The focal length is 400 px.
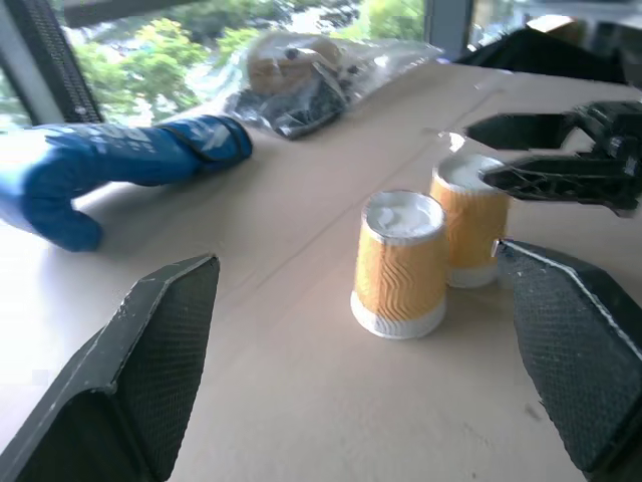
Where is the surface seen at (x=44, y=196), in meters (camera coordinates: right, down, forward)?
(-0.216, -0.035, 0.307)

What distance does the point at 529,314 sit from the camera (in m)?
0.086

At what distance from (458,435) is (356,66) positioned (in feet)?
1.964

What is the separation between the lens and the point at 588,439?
0.220 ft

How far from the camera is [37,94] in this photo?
0.691 m

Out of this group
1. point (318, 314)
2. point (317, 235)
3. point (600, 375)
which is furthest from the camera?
point (317, 235)

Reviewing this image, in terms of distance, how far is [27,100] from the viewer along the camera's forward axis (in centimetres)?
72.4

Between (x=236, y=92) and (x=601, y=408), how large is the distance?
23.26 inches

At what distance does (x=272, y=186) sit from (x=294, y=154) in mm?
80

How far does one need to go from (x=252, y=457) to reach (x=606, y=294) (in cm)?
20.5

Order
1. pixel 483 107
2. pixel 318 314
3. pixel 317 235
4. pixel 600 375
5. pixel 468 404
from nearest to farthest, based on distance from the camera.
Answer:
pixel 600 375 → pixel 468 404 → pixel 318 314 → pixel 317 235 → pixel 483 107

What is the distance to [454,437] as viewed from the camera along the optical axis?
216 millimetres

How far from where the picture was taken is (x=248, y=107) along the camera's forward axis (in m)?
0.558

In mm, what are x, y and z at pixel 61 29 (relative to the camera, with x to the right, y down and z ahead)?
(-393, -322, 595)

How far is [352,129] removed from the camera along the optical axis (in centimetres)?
54.7

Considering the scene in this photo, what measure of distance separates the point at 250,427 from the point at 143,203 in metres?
0.295

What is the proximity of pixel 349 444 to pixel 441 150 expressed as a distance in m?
0.360

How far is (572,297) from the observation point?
71mm

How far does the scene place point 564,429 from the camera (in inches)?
2.90

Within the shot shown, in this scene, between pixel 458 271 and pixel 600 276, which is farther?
pixel 458 271

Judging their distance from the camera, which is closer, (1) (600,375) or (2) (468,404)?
(1) (600,375)

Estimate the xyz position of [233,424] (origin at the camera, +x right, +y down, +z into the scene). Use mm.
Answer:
(-51, 108, 232)

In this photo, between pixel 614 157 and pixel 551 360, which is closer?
pixel 551 360
